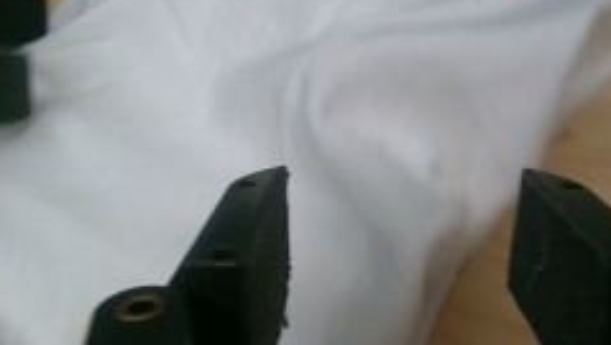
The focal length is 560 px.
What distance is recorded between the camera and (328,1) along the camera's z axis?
0.660ft

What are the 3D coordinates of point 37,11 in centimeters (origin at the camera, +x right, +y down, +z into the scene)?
(-9.7, -5.9, 21.1)

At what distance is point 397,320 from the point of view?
0.155m

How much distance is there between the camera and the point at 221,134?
191mm

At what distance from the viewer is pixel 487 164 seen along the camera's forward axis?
0.562ft

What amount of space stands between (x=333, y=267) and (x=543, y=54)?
3.74 inches

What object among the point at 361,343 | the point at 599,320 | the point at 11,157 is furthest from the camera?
the point at 11,157

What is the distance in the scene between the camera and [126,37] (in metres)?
0.213

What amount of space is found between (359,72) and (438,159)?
0.038m

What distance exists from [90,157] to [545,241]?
15.6 cm

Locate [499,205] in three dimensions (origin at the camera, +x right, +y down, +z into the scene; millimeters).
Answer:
(61, 10, 170)

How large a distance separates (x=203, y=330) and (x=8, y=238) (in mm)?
139

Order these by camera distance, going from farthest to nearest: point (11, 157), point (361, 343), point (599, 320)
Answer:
point (11, 157) → point (361, 343) → point (599, 320)

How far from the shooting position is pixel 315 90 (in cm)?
17.9

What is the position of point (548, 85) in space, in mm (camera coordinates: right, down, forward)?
(78, -28, 172)

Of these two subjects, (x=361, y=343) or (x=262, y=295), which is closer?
(x=262, y=295)

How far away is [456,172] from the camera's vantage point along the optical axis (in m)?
0.172

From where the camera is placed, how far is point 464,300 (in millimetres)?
201

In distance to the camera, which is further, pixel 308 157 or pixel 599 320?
pixel 308 157

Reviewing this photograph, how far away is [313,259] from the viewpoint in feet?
0.538

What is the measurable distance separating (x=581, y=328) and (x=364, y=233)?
0.306 ft

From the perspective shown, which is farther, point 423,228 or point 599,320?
point 423,228

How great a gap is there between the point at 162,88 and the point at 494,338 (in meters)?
0.147
